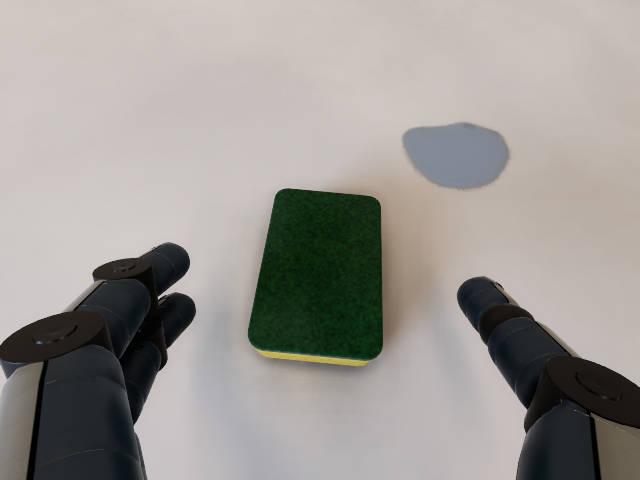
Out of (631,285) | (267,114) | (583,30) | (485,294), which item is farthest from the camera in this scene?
(583,30)

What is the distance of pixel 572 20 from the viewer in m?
0.363

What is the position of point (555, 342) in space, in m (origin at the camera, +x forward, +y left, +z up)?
(0.083, -0.066, -0.029)

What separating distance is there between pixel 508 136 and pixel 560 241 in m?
0.104

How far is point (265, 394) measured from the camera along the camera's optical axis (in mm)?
155

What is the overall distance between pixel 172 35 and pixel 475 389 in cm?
41.4

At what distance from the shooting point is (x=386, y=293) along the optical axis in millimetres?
184

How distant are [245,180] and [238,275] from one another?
77 millimetres

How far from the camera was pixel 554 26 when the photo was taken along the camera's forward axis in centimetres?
35.4

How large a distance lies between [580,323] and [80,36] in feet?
1.647

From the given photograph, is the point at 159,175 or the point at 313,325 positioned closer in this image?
the point at 313,325

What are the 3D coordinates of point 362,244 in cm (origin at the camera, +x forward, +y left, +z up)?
(16.4, -2.4, -0.2)

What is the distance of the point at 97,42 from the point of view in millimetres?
303

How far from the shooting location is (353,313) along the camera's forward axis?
0.145 meters

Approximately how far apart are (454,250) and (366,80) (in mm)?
191

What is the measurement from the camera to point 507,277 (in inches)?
7.59

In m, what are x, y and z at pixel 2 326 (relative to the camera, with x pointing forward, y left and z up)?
(0.167, 0.179, -0.049)

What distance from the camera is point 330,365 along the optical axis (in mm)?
163

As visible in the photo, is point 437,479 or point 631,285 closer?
point 437,479

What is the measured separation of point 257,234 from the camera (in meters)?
0.201

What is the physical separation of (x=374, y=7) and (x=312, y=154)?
257 mm

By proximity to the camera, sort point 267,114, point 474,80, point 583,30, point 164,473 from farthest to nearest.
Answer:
point 583,30 > point 474,80 > point 267,114 > point 164,473

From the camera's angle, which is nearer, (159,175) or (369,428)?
(369,428)
